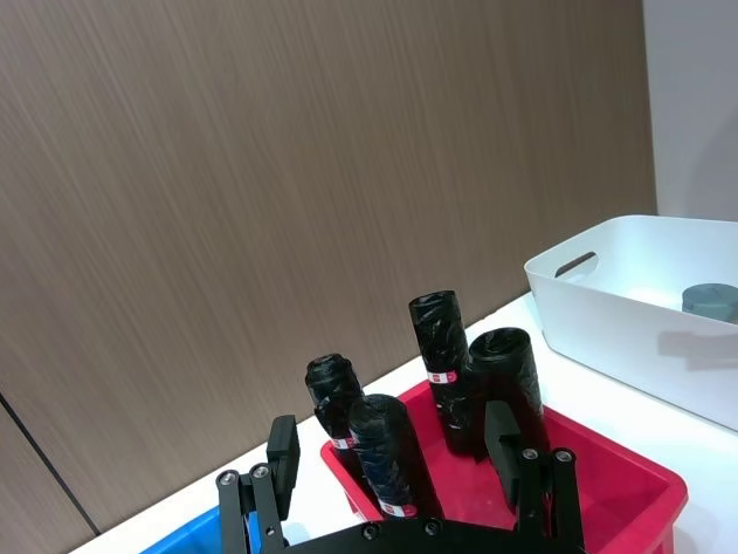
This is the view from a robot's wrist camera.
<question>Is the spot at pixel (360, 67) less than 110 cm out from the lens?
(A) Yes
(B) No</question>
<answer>(A)</answer>
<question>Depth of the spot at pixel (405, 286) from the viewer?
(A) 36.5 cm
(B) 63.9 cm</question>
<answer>(B)</answer>
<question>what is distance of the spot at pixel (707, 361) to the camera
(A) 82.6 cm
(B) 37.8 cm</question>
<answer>(B)</answer>
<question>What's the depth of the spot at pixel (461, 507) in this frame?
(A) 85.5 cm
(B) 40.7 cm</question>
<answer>(B)</answer>
